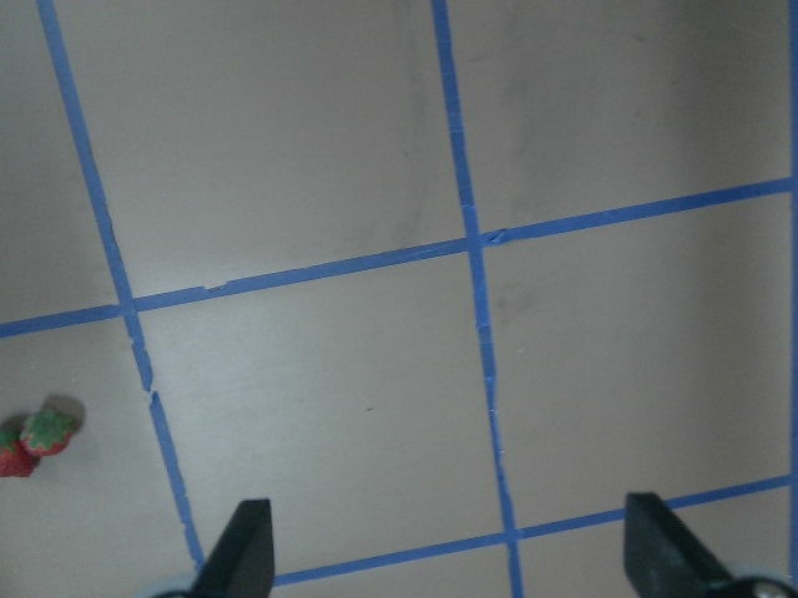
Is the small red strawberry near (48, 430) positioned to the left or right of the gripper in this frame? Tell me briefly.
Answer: For the small red strawberry near (48, 430), it's left.
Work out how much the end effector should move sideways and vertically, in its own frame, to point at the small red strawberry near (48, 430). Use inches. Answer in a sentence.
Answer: The gripper should go 10.0 inches to the left and 2.1 inches down.
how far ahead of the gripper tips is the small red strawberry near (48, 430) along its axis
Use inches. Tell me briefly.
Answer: The small red strawberry near (48, 430): 8.8 inches.
